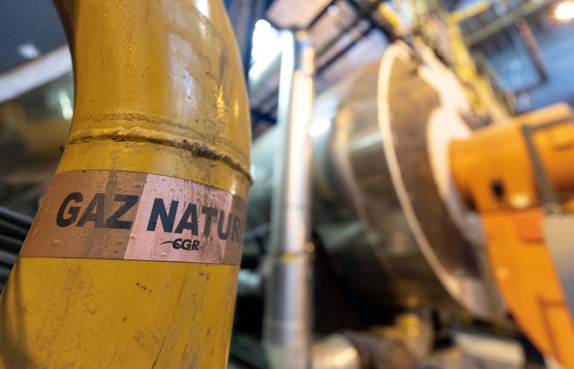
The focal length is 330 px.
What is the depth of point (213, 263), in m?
0.30
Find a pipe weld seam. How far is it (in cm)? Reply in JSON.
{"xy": [156, 139], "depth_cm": 28.6}
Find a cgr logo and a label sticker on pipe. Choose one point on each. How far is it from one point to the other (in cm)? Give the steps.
Cgr logo: pixel (184, 244), depth ≈ 28.4 cm
Label sticker on pipe: pixel (136, 219), depth ≈ 26.8 cm
Difference across the image ≈ 4.1 cm
Depth difference = 28.4 - 26.8 = 1.6 cm
Total distance = sqrt(difference across the image^2 + depth difference^2) = sqrt(4.1^2 + 1.6^2) = 4.4 cm
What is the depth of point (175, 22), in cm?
32.0
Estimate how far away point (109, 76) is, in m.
0.30
